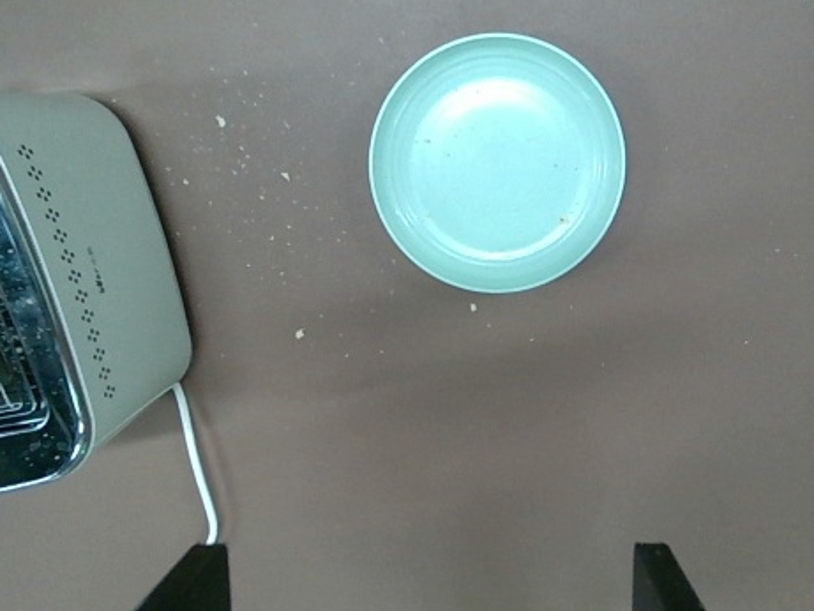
Prompt: Would the toaster be left of centre in a horizontally flipped copy of this image?
Response: no

Prompt: Which vertical edge of the frame is the closest one to the toaster, right or left?
Response: left

